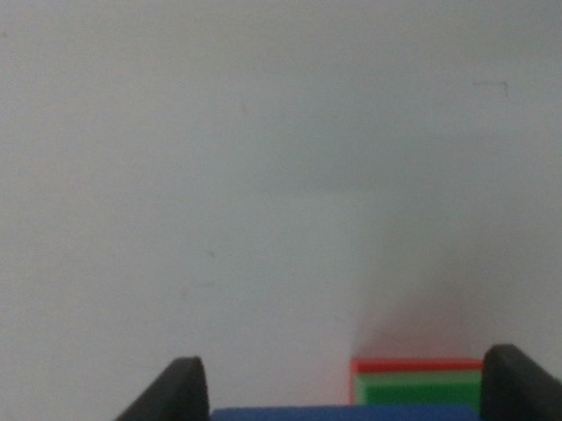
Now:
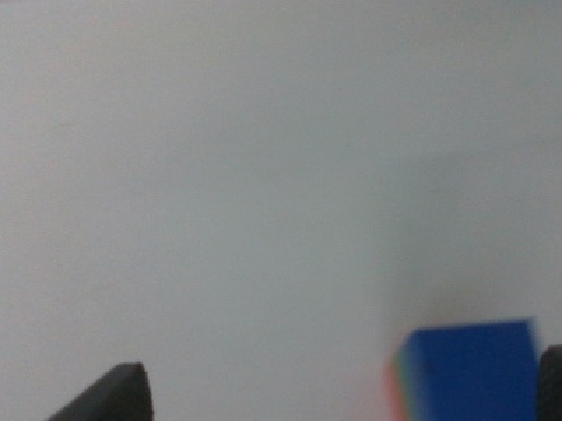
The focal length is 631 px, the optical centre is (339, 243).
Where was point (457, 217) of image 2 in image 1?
[477, 122]
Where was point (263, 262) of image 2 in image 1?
[162, 155]
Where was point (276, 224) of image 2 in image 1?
[190, 96]
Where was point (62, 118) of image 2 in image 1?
out of view
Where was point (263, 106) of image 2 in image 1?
out of view
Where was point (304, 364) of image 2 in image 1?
[205, 324]
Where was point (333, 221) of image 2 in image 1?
[281, 104]
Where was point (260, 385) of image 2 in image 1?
[134, 349]
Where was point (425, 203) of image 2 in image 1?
[430, 93]
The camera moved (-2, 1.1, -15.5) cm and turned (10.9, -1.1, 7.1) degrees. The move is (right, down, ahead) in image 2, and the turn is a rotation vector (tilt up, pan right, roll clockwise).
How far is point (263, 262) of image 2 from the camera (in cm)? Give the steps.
Same point in image 1: (162, 155)
Lens distortion: small
Without the rotation = (162, 155) rotated by (-10.9, 1.1, -7.1) degrees = (174, 297)
Disparity in x = 174 − 263 = -89 px
Pixels from centre = 174 − 339 = -165 px
Depth = (focal length × move right − pixels from centre × move ahead) / disparity = (631 × (-2) − (-165) × (-15.5)) / (-89) = (-1262 − 2557.5) / (-89) = -3819.5 / (-89) = 42.9 cm
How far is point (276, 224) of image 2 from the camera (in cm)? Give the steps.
Same point in image 1: (190, 96)
Lens distortion: small
Without the rotation = (190, 96) rotated by (-10.9, 1.1, -7.1) degrees = (197, 237)
Disparity in x = 197 − 276 = -79 px
Pixels from centre = 197 − 339 = -142 px
Depth = (focal length × move right − pixels from centre × move ahead) / disparity = (631 × (-2) − (-142) × (-15.5)) / (-79) = (-1262 − 2201) / (-79) = -3463 / (-79) = 43.8 cm
